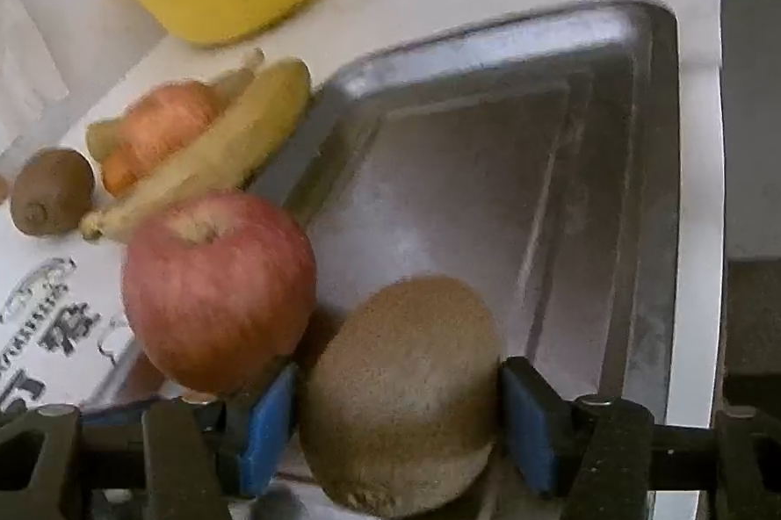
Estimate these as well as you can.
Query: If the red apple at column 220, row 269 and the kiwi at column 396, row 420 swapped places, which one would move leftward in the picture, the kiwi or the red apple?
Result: The kiwi.
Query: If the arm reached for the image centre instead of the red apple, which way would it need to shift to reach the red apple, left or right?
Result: Left.
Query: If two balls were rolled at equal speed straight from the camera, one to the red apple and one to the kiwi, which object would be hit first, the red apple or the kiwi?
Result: The kiwi.
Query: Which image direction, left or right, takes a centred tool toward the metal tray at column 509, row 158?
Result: Right.
